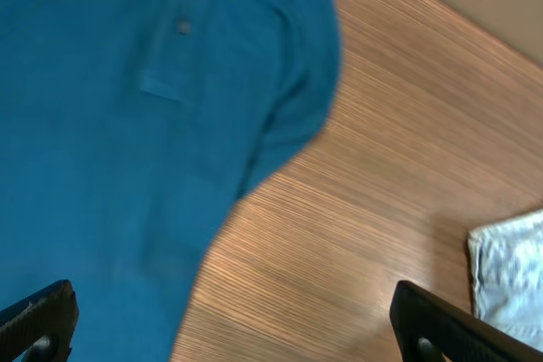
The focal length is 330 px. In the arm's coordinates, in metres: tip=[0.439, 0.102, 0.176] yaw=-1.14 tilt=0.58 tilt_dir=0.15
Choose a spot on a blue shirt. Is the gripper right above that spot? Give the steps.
Blue shirt: pixel (112, 111)
Where the gripper would land: (197, 243)
Offset right in the picture ≈ -0.065 m
Offset up in the picture ≈ 0.095 m
Picture right, in the arm's axes = (cos(yaw), sin(yaw)) = (cos(-1.14), sin(-1.14)) = (0.418, -0.909)
Picture up, in the arm's axes = (-sin(yaw), cos(yaw)) = (0.909, 0.418)
Move = offset right × picture right + offset up × picture up = -0.065 × (0.418, -0.909) + 0.095 × (0.909, 0.418) = (0.059, 0.099) m
Goal = tip + move = (0.439, 0.102) + (0.059, 0.099) = (0.498, 0.201) m
Distance to move = √(0.059² + 0.099²) = 0.115 m
Lined up (within 0.02 m)? 0.115 ≥ 0.02, so no
